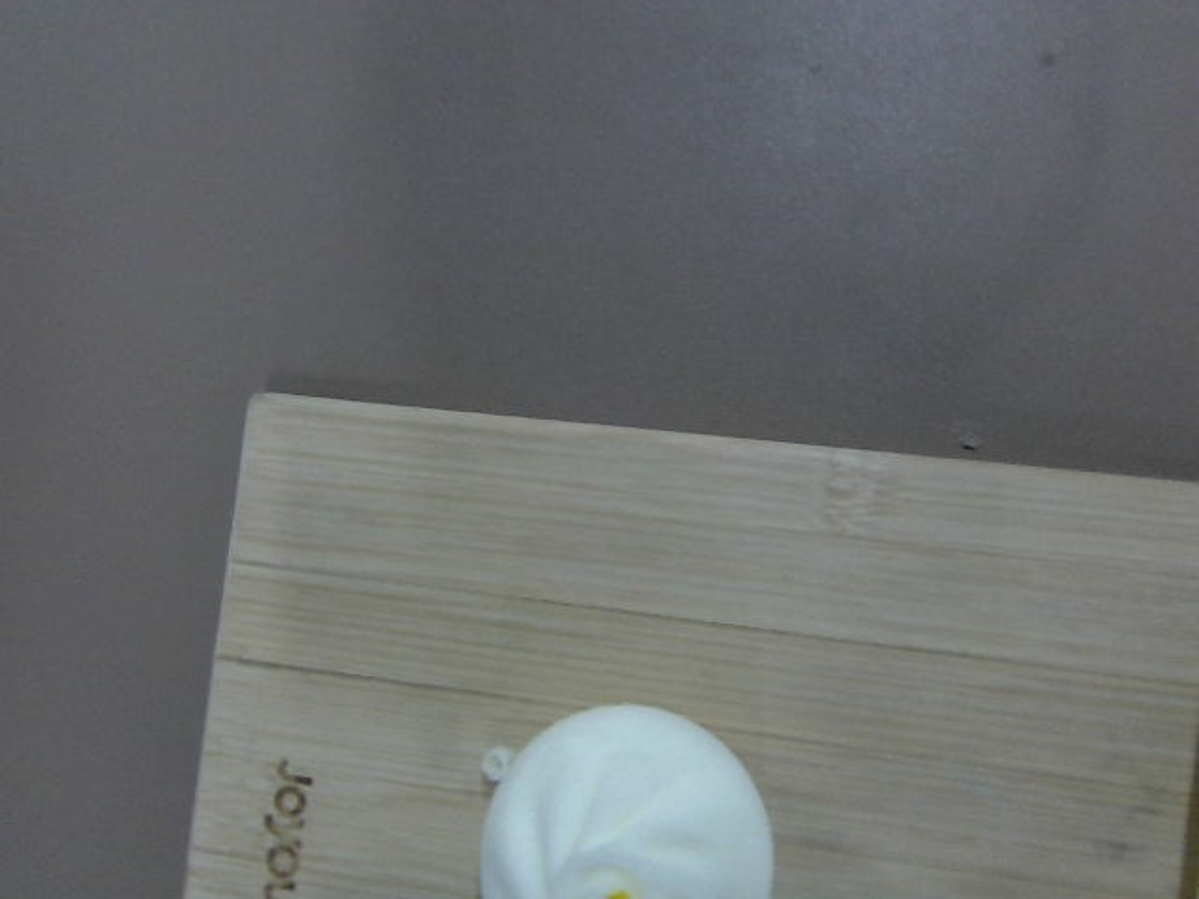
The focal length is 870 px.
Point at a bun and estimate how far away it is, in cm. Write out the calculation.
Location: (626, 813)
Opposite edges: (491, 801), (763, 801)
Apparent size = 763 - 491 = 272 px
Physical size ≈ 5.4 cm
Distance = focal length × physical size / apparent size = 870 × 5.4 / 272 = 17.3 cm
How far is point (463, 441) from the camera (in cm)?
20.3
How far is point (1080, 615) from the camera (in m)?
0.18
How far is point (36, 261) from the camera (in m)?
0.24
